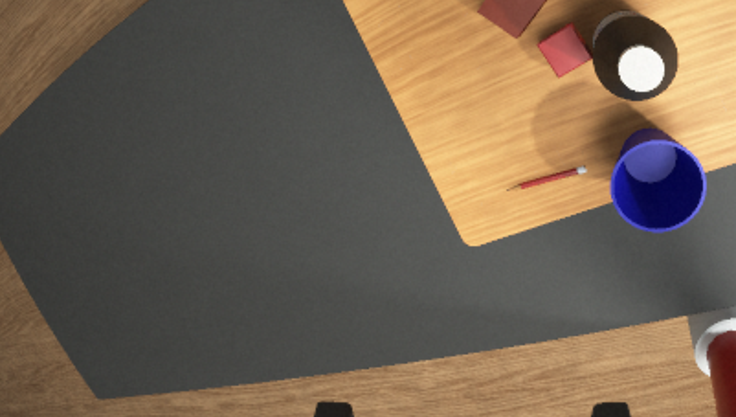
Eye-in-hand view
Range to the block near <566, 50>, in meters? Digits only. 0.455
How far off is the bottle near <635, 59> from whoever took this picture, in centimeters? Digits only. 31.6
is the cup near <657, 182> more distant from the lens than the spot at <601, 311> no
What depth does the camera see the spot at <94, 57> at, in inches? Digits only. 28.0
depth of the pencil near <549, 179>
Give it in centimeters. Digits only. 53.7
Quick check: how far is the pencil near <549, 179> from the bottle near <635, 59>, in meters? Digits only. 0.232
